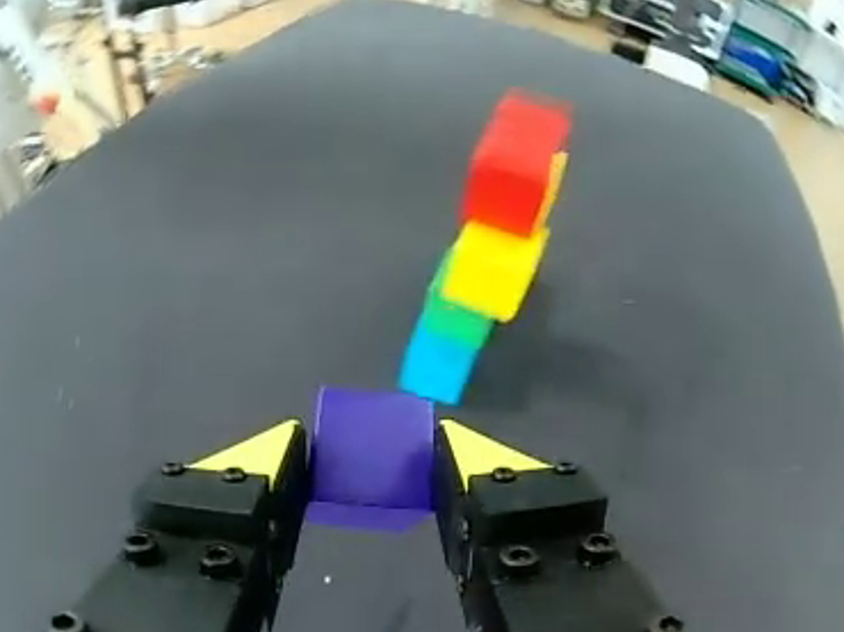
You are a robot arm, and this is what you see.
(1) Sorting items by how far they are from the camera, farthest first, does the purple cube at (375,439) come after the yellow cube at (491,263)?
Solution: yes
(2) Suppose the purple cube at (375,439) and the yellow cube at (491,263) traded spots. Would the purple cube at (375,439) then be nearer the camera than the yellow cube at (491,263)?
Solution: no
